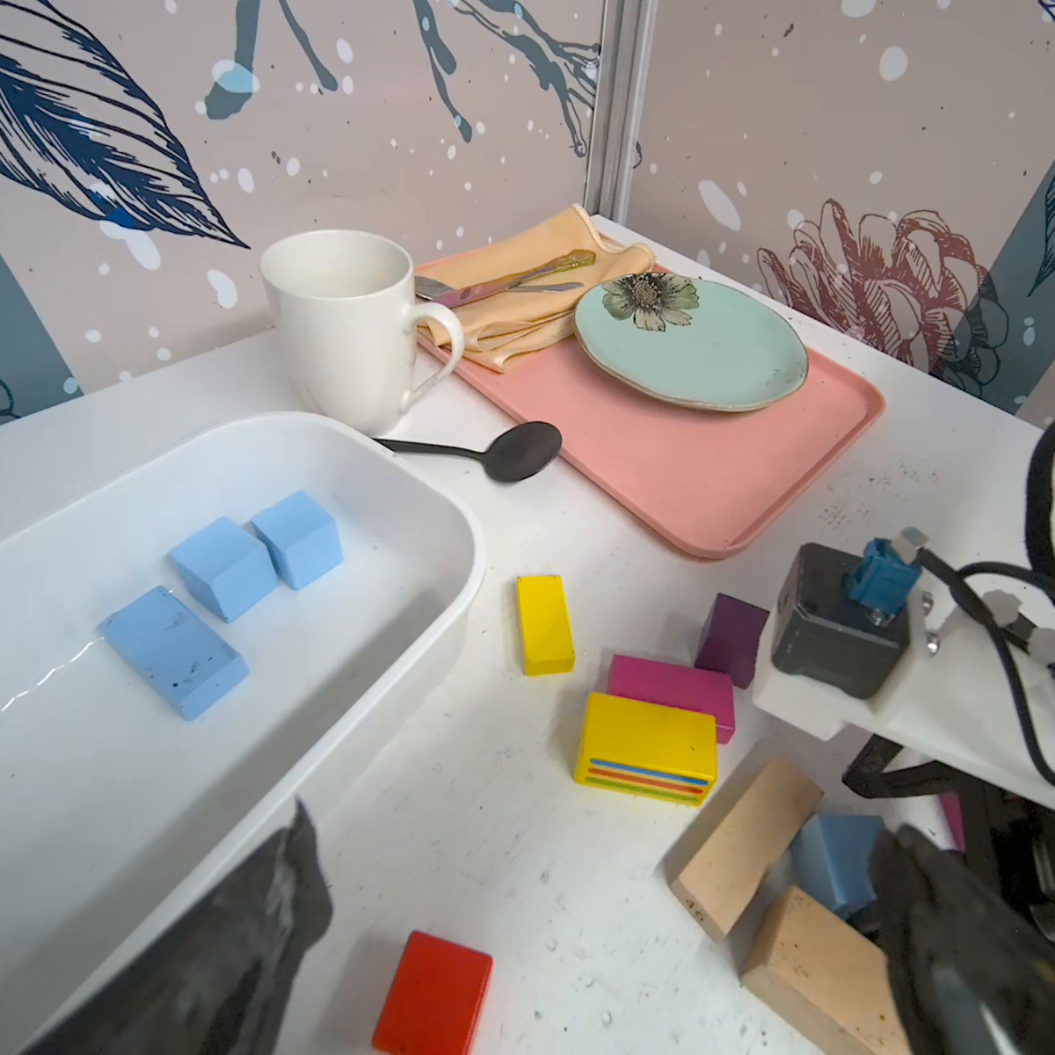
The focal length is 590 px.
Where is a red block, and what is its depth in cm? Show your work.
Position in the image: (431, 995)
Edges: (390, 988), (479, 1018)
Size in pixels = sqrt((479 - 390)**2 + (1018 - 988)**2) = 94 px
True size ~ 2.9 cm
Depth = focal length * true size / size in pixels = 590 * 2.9 / 94 = 18.2 cm
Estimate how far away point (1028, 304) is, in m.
0.541
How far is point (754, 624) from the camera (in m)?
0.300
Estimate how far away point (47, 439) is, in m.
0.359
